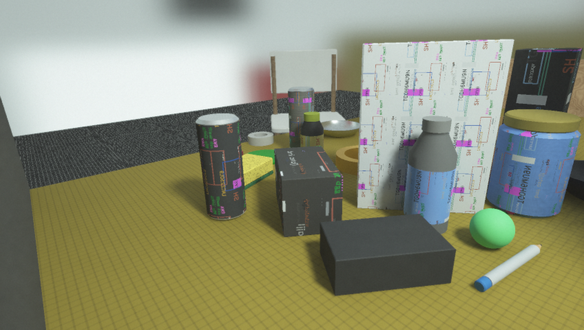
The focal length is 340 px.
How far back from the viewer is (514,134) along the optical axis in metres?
0.41

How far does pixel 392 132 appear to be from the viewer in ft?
1.38

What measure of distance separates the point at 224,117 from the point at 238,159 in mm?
56

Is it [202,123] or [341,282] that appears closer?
[341,282]

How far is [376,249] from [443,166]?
0.427 feet

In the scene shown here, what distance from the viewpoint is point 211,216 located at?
1.446 ft

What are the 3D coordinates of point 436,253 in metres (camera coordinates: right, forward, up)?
(0.130, 0.301, -0.079)

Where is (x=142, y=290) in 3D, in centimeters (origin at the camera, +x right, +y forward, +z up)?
(-14.2, 31.8, -11.9)

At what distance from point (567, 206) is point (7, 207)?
2.045 feet

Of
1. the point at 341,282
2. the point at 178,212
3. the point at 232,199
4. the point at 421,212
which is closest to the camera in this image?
the point at 341,282

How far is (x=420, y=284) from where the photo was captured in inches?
12.23

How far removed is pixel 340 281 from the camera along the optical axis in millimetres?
298

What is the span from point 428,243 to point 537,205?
0.668ft

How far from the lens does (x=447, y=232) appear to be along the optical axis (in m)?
0.40

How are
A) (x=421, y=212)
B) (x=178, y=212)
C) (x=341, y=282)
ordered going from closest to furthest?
(x=341, y=282) → (x=421, y=212) → (x=178, y=212)

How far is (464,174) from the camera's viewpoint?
424 millimetres

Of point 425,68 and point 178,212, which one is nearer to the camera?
point 425,68

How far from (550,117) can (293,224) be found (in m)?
0.33

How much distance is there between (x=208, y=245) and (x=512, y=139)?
38.8 cm

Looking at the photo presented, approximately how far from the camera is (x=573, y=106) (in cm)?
96.2

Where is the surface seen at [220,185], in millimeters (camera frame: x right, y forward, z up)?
(-90, 420, -26)

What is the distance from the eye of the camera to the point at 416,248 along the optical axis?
0.30 m
